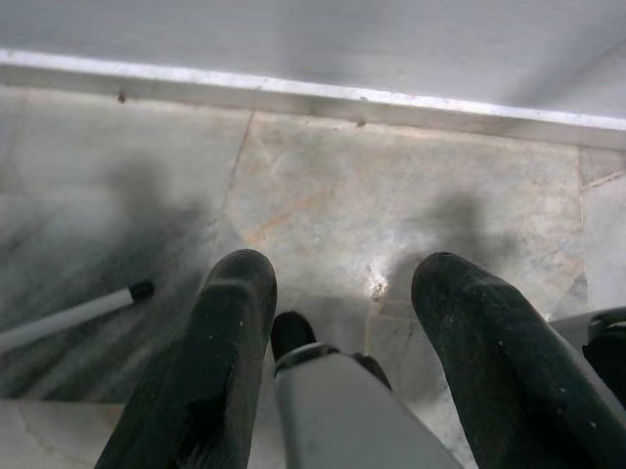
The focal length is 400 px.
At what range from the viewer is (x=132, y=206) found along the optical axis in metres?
0.635

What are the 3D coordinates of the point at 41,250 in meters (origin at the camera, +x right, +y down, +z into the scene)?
(-0.442, 0.021, 0.627)

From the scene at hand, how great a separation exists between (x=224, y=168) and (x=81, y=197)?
233 millimetres

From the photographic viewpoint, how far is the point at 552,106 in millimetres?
556

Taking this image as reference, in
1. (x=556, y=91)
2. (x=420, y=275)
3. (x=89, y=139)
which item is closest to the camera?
(x=420, y=275)

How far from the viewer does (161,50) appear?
49.8cm

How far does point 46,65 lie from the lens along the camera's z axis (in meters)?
0.551

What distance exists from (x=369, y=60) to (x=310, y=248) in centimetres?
29.9

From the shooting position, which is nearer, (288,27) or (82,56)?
(288,27)

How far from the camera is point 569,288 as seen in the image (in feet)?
2.245

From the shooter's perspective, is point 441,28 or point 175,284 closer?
point 441,28

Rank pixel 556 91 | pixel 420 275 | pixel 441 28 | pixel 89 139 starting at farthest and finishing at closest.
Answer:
1. pixel 89 139
2. pixel 556 91
3. pixel 441 28
4. pixel 420 275

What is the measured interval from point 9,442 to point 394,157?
764 mm

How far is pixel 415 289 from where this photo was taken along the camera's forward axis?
10.5 centimetres

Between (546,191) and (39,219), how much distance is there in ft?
2.776

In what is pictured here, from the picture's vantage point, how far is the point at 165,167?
0.637 m

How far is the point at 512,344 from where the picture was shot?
0.206 ft

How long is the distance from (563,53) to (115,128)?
2.055 ft

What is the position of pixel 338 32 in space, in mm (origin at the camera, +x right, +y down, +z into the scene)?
(21, -220, 424)

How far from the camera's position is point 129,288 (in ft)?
2.006

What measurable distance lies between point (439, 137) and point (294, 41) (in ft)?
1.064

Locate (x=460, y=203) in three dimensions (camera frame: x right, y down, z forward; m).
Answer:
(0.242, -0.057, 0.680)
